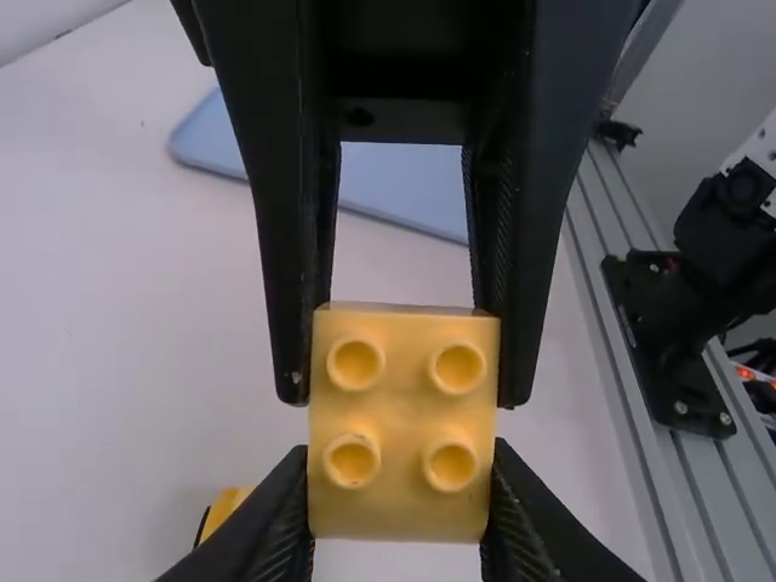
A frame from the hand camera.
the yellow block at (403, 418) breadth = 3 centimetres
